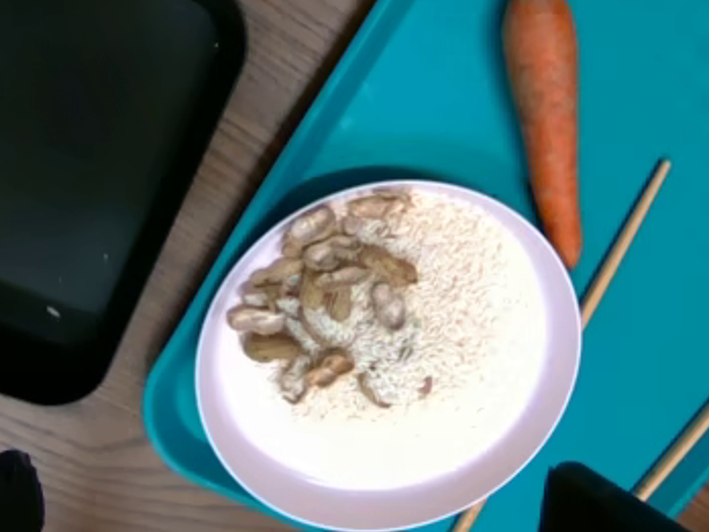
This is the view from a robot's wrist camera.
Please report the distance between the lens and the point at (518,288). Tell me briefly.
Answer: The z-distance from the camera to the point at (518,288) is 0.331 m.
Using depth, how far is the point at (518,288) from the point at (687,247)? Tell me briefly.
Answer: distance from the point at (518,288) to the point at (687,247) is roughly 0.094 m
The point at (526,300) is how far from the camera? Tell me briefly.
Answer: From the lens, the point at (526,300) is about 0.333 m away.
